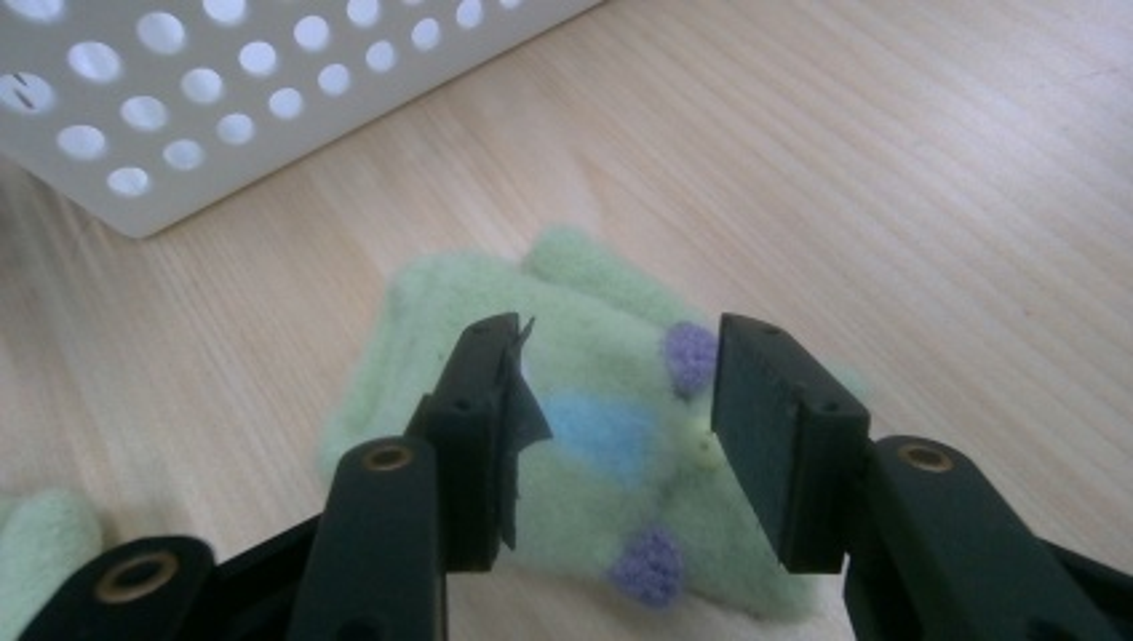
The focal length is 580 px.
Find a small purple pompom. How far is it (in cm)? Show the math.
Position in the image: (690, 340)
Edges: (690, 324), (690, 396)
Apparent size = 396 − 324 = 72 px
Physical size ≈ 1.6 cm
Distance from the camera = focal length × physical size ÷ apparent size = 580 × 1.6 ÷ 72 = 12.9 cm
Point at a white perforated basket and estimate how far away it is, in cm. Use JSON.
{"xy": [172, 97], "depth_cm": 13.9}
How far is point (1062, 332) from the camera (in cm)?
15.0
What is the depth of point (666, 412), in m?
0.124
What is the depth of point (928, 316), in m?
0.153
